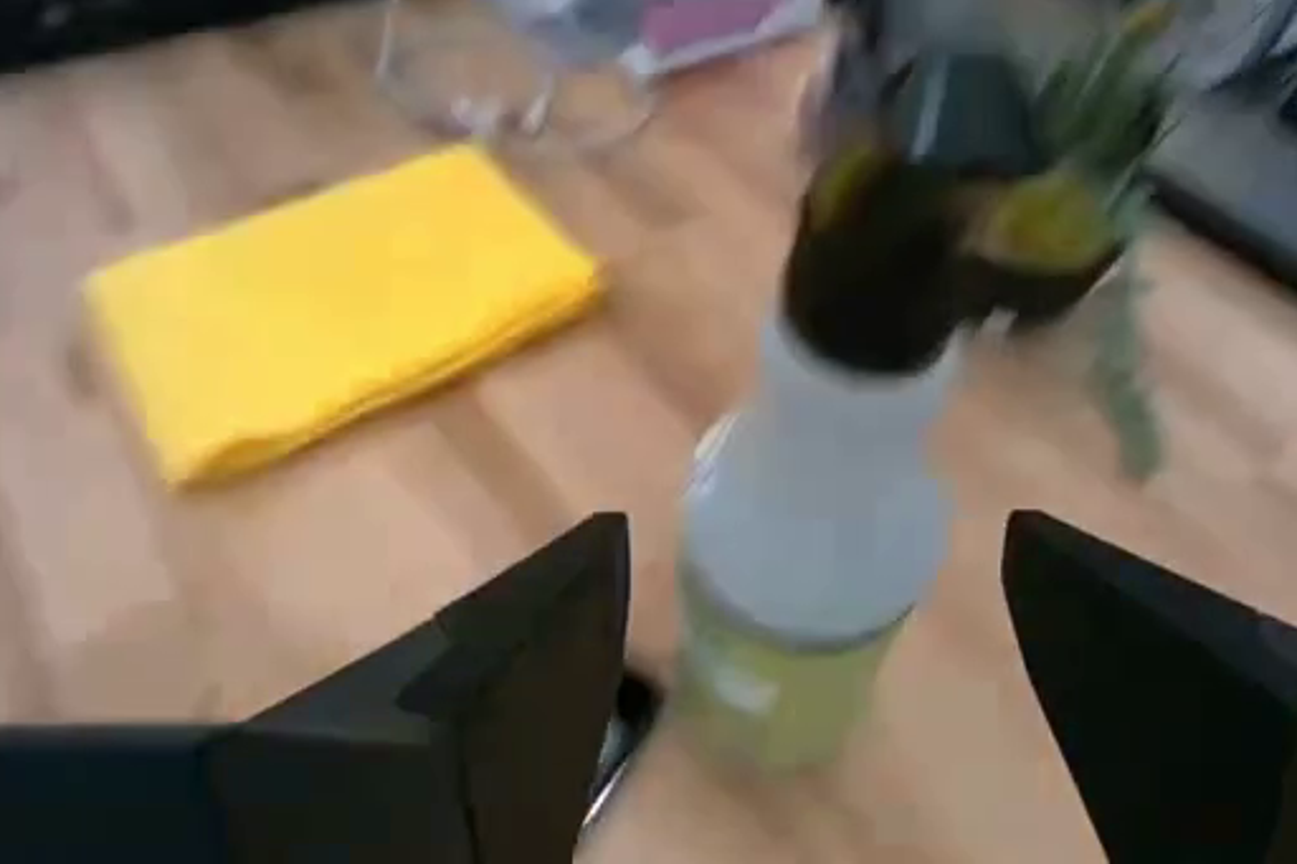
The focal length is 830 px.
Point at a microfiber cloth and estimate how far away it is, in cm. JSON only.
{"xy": [295, 317], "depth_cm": 37.7}
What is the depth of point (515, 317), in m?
0.392
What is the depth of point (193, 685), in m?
0.285
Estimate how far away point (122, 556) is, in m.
0.311
